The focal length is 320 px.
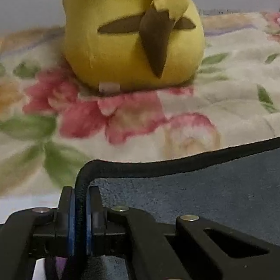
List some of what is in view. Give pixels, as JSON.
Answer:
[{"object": "black hem", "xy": [243, 153]}]

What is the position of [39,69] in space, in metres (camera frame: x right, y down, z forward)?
(-0.177, -0.126, 0.541)

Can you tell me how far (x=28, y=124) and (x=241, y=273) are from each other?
384 mm

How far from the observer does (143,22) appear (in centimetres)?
41.0

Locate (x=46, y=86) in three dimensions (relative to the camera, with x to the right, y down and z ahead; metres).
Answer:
(-0.150, -0.086, 0.497)

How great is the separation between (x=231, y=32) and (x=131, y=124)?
465 millimetres

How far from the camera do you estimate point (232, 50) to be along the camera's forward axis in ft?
2.123

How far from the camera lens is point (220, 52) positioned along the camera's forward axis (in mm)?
639

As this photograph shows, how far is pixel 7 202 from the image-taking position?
269mm

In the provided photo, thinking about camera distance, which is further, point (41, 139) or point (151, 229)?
point (41, 139)

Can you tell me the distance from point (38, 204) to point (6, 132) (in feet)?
0.522

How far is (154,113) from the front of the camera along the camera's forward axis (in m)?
0.445

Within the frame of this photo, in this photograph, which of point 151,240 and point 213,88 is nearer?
point 151,240

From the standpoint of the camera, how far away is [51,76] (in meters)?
0.524

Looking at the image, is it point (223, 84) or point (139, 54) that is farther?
point (223, 84)

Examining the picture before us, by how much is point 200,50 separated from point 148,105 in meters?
0.134

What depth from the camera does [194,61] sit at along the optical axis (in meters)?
0.490

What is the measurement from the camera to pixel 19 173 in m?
0.334
